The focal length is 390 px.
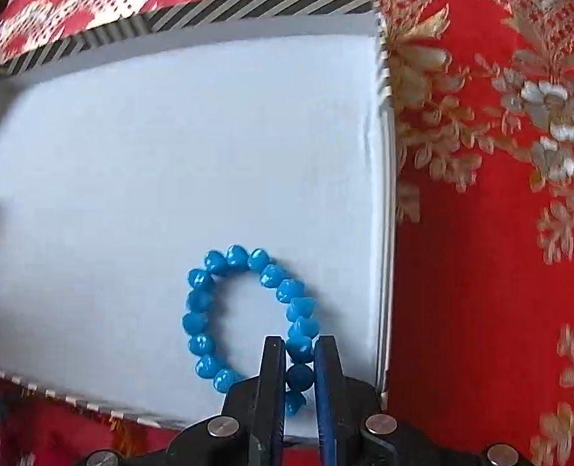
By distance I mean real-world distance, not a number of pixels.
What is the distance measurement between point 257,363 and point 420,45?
0.20 meters

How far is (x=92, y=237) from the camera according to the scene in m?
0.18

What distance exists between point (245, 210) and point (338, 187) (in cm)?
4.2

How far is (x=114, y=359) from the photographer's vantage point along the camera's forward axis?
0.491ft

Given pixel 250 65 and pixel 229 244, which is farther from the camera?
pixel 250 65

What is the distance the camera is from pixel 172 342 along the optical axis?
0.488 feet

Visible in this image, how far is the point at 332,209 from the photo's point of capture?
16.5 centimetres

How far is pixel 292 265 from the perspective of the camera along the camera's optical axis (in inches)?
6.15

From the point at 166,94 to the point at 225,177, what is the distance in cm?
8.1

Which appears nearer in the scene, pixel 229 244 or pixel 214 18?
pixel 229 244

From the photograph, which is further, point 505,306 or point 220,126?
point 220,126

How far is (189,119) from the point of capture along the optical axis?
0.20 meters

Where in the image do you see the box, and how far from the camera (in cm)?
[175,157], 19.4 cm

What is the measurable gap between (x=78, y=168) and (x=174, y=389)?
0.475ft

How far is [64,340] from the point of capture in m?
0.16

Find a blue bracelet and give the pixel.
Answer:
(248, 319)

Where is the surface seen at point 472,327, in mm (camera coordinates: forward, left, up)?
(135, -72, -36)

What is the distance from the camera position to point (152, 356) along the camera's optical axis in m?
0.15

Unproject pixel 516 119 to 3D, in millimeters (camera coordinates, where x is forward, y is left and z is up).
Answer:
(176, -121, 62)
